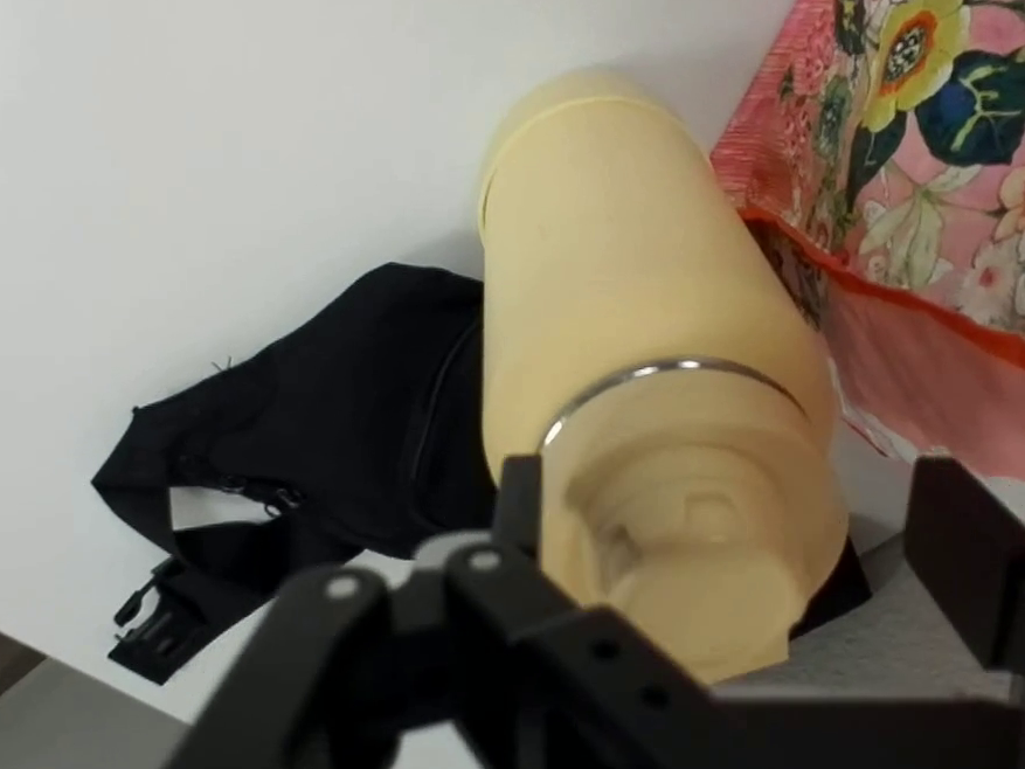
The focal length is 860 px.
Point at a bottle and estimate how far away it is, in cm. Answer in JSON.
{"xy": [656, 365], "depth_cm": 18.5}
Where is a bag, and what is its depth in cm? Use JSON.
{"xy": [329, 429], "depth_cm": 37.6}
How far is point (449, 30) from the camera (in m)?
0.334
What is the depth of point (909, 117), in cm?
24.5
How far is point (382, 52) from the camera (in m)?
0.337
